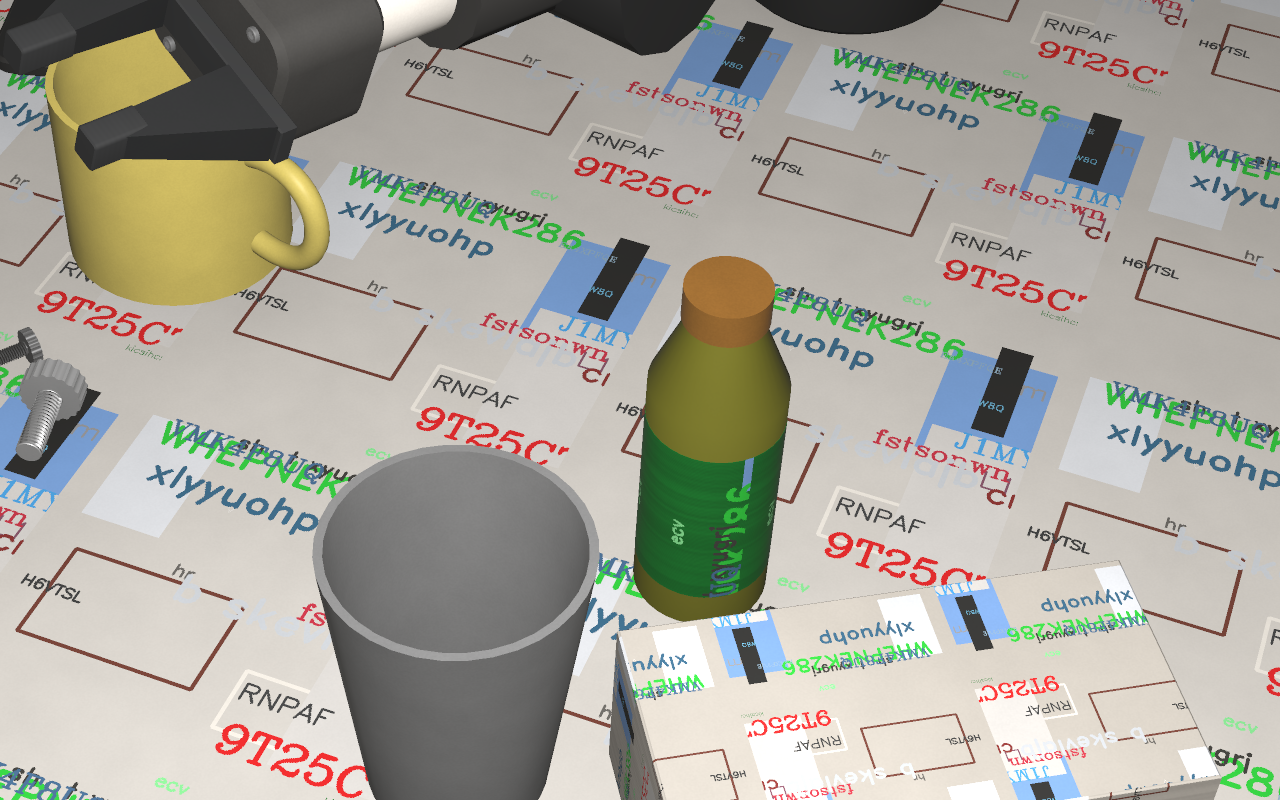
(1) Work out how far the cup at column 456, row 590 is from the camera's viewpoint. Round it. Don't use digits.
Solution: eighty centimetres
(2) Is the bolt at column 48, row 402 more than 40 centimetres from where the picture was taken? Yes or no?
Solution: yes
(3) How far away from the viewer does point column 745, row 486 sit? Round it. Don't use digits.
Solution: eighty-two centimetres
